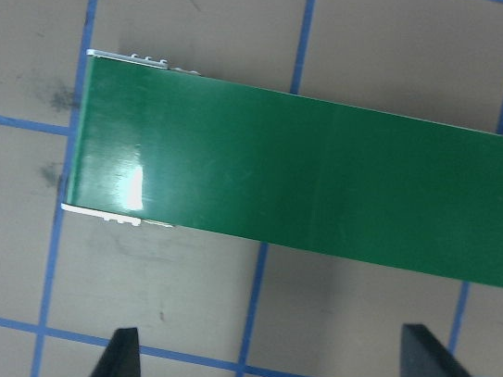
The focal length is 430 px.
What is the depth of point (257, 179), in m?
0.426
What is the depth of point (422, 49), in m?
0.486
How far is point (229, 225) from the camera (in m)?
0.429
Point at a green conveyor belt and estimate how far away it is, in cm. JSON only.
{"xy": [180, 148], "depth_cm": 42.5}
